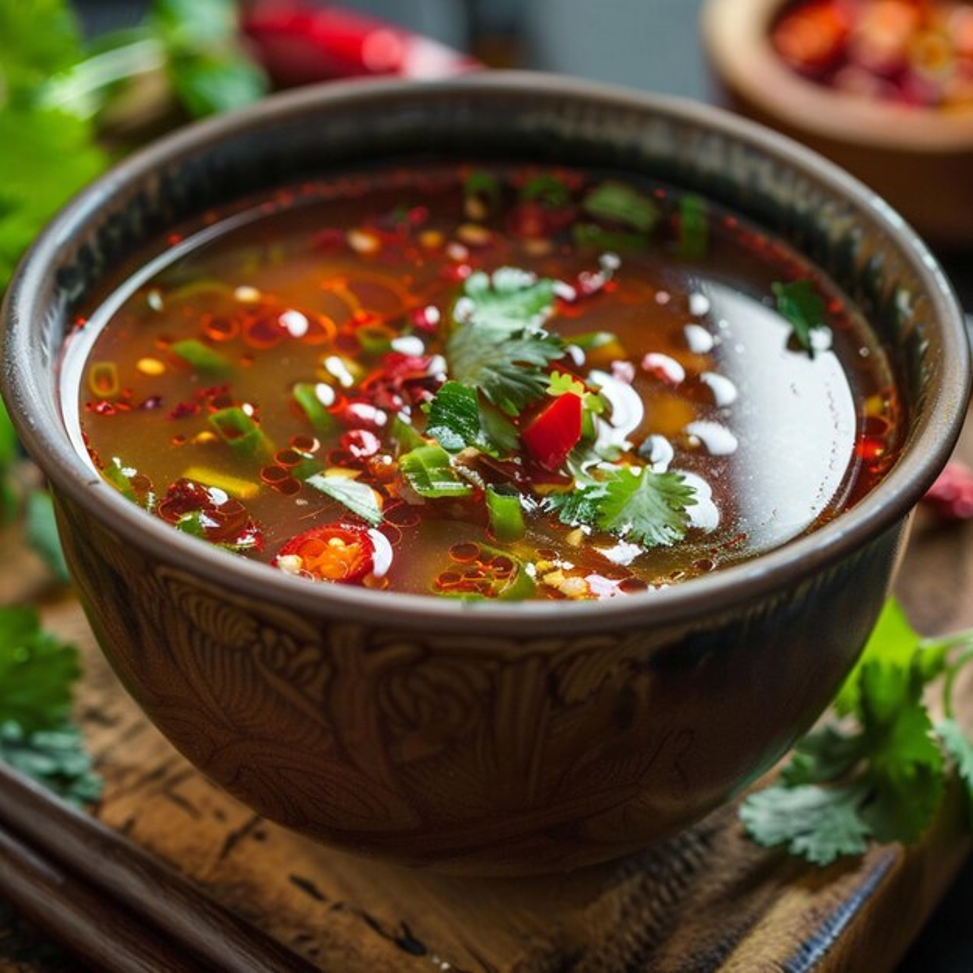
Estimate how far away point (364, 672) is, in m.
0.38
